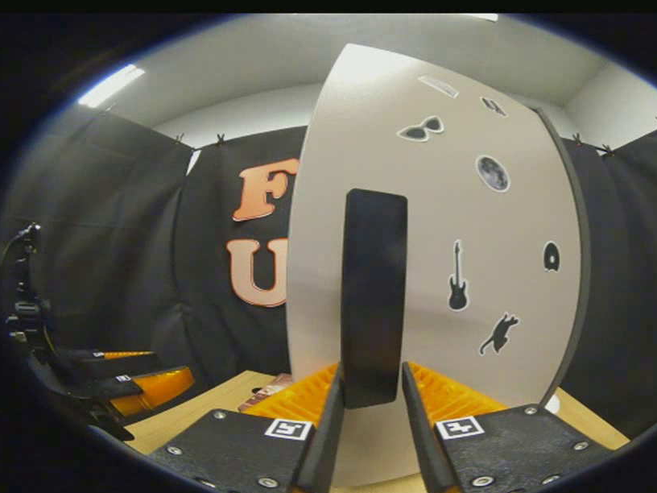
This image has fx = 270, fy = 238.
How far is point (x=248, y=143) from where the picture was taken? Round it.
1.07 metres
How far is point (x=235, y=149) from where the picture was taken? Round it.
1.05 metres
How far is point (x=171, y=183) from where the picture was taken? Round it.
1.00 metres
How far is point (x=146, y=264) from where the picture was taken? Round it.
0.94 metres
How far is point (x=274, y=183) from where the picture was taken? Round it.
1.03 metres
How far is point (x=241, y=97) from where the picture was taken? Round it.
1.60 metres
